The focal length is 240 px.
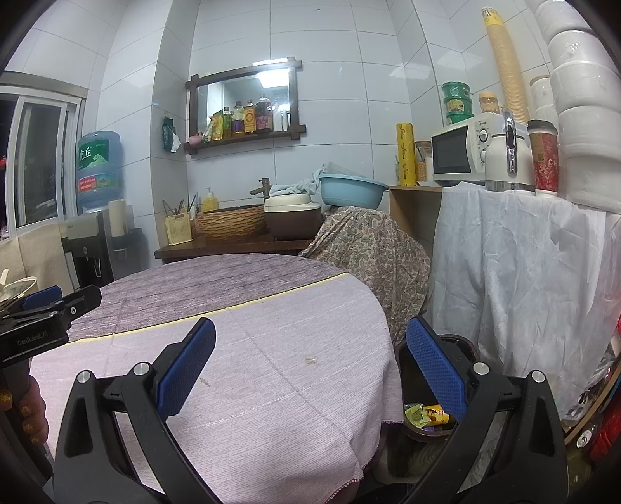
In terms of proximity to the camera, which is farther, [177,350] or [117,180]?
[117,180]

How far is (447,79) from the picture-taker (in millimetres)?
817

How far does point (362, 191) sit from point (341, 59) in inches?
38.55

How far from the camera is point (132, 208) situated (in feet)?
3.268

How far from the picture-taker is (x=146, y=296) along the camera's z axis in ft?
1.551

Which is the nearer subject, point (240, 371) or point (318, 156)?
point (240, 371)

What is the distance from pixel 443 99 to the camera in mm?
877

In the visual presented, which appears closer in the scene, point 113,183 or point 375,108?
point 113,183

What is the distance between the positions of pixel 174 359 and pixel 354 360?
0.258 m

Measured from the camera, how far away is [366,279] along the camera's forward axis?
0.998 meters

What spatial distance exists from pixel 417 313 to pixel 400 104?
1.251 meters

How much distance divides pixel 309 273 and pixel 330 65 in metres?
1.366

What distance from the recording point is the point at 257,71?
115.4 centimetres

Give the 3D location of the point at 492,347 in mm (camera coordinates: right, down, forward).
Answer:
(455, 244, 434)

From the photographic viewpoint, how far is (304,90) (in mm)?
1225

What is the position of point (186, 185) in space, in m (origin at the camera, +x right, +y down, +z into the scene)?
(-0.802, -0.417, 1.339)

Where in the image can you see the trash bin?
(458, 343)

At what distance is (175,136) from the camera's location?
3.483ft
